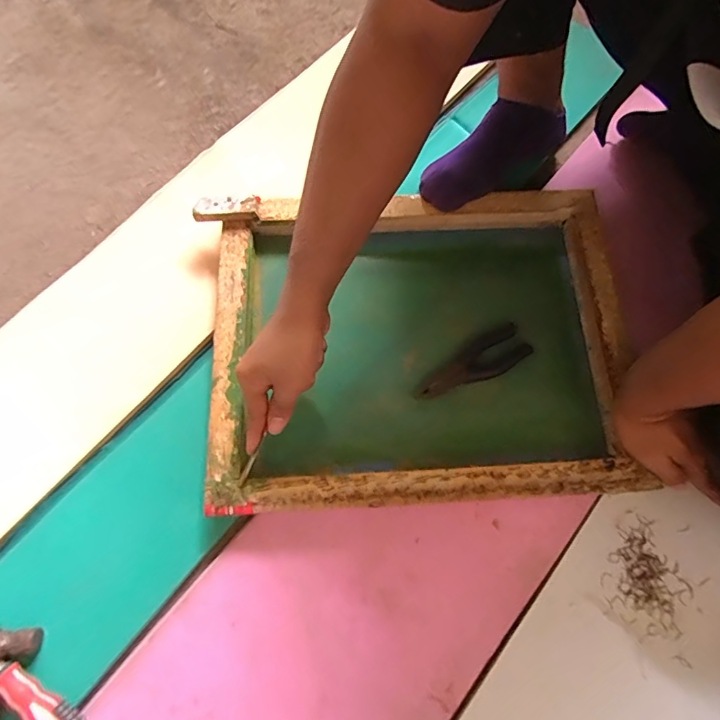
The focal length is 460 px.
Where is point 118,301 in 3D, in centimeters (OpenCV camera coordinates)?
(-34.7, -8.4, 66.8)

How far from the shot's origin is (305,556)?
0.49 m

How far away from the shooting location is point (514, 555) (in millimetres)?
479

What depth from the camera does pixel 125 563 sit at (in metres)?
0.49

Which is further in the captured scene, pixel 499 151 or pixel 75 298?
pixel 75 298

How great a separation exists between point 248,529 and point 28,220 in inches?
19.68

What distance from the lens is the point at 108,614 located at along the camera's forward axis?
0.47 m

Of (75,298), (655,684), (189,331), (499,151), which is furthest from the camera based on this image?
(189,331)

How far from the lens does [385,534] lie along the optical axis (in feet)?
1.62

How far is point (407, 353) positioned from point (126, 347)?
1.468 ft

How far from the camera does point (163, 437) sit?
526 mm

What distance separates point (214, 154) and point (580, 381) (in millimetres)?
568

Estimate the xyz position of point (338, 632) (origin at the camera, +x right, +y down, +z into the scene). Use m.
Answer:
(-0.021, 0.272, 0.466)

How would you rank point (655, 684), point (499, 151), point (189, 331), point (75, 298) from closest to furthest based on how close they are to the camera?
point (655, 684) → point (499, 151) → point (75, 298) → point (189, 331)

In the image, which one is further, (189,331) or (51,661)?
(189,331)

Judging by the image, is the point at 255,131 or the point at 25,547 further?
the point at 255,131

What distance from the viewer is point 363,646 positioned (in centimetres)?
45.9

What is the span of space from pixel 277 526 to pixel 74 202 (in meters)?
0.50

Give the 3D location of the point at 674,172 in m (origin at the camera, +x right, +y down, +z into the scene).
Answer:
(0.407, -0.243, 0.578)

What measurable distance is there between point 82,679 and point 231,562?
162 millimetres

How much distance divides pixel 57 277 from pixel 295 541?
43.8cm

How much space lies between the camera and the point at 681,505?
1.595 ft

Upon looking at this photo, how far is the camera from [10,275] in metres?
0.59
